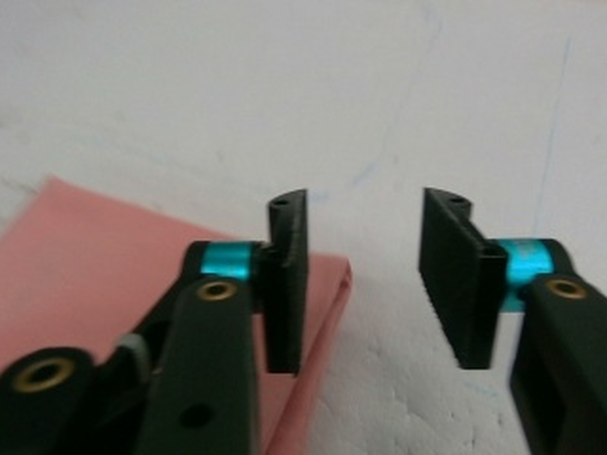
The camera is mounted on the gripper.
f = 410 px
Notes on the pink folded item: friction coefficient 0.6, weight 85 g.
> What is the distance between the camera and the cloth at (82, 285)? Give it in mm. No need to be exact.
Its depth is about 177mm.
> Find the depth of the spot at pixel (497, 228). Give it in mm. No need to be exact.
Close to 160mm.
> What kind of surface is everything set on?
A scuffed white surface with faint blue marks.
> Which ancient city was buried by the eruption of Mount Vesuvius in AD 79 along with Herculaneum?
Pompeii was buried along with Herculaneum.
> Is the spot at pixel (471, 239) nearer than 44mm to the camera or not?
No.
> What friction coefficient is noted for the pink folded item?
Its noted friction coefficient is 0.6.
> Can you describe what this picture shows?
Two black gripper fingers with shiny teal bands are held open above a white surface, beside a folded pink cloth-like item.
> Which is the more distant of the spot at pixel (19, 126) and the spot at pixel (395, 167)?
The spot at pixel (19, 126) lies farther out.
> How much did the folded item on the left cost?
The photo doesn't show its price, so I can't tell.
